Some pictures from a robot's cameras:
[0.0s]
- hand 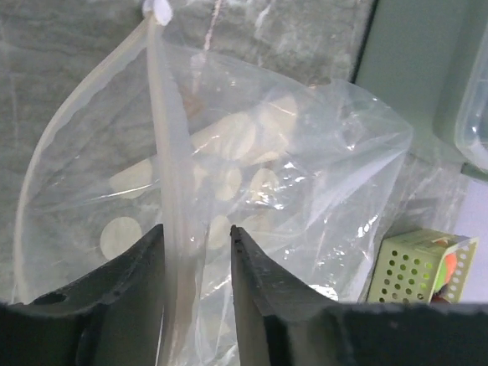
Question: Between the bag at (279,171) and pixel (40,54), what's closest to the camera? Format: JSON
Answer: {"result": "pixel (40,54)"}

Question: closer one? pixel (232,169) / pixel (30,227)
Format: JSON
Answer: {"result": "pixel (30,227)"}

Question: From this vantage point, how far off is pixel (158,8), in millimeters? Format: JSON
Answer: {"result_mm": 204}

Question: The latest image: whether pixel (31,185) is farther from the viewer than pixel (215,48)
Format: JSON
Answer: {"result": false}

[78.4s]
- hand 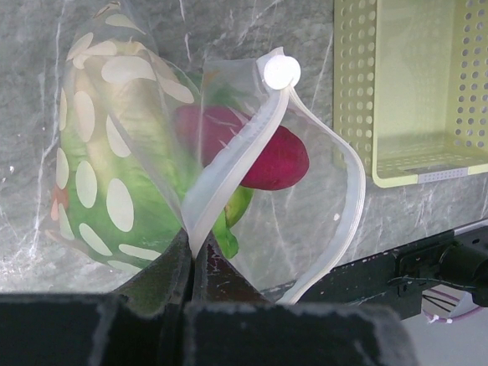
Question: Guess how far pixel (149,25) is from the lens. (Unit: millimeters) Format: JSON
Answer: {"result_mm": 359}

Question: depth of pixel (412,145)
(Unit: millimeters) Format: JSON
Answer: {"result_mm": 525}

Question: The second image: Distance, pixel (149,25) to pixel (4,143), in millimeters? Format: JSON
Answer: {"result_mm": 182}

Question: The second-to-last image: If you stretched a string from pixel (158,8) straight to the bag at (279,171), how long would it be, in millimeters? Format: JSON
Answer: {"result_mm": 160}

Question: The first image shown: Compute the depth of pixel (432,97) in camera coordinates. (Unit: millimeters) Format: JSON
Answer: {"result_mm": 313}

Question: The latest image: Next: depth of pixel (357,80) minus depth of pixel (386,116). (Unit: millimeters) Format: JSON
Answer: {"result_mm": -88}

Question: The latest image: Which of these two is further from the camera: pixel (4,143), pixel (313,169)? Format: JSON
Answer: {"result": "pixel (313,169)"}

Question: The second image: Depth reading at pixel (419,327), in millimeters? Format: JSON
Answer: {"result_mm": 605}

